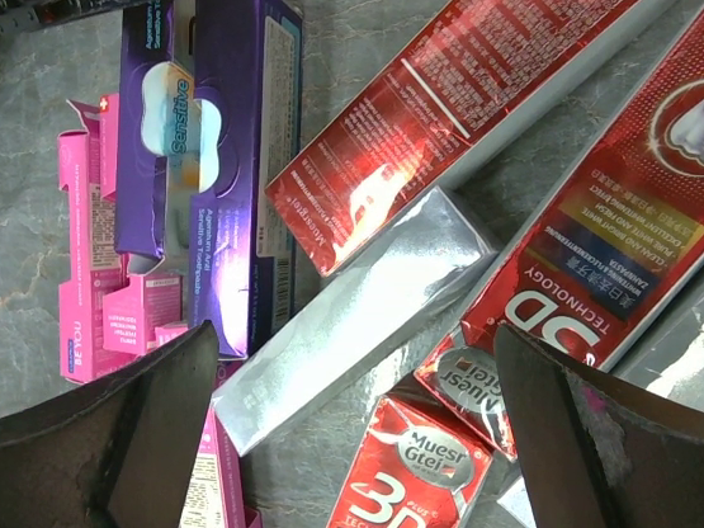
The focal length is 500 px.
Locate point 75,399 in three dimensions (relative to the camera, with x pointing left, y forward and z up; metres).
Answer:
(0.051, 0.091, -0.025)

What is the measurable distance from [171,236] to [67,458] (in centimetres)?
20.6

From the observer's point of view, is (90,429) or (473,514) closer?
(90,429)

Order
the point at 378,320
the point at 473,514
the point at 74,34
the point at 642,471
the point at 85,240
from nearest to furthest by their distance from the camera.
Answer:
the point at 642,471, the point at 378,320, the point at 473,514, the point at 85,240, the point at 74,34

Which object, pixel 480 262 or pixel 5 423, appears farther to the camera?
pixel 480 262

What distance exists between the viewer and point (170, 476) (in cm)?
11.3

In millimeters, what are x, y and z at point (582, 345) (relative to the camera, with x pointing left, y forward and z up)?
(-91, 193, -32)

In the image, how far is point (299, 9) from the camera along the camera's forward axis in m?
0.280

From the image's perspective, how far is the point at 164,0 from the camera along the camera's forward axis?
0.259 metres

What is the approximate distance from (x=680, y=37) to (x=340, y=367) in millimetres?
188

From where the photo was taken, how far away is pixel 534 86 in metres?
0.194

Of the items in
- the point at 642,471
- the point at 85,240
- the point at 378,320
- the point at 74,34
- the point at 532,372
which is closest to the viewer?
the point at 642,471

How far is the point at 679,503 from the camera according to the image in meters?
0.063

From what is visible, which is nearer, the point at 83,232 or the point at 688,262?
the point at 688,262

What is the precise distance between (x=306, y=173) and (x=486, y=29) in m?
0.101

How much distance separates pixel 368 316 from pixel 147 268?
0.450 ft

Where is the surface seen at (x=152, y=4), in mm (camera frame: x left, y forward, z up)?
(105, 263, 137)

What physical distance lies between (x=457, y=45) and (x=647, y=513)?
18.5 cm

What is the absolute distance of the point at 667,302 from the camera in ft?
0.591

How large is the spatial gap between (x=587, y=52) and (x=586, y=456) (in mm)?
161

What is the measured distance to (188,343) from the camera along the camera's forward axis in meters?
0.127

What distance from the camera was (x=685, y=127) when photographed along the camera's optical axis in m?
0.175

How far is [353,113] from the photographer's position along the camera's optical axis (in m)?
0.227
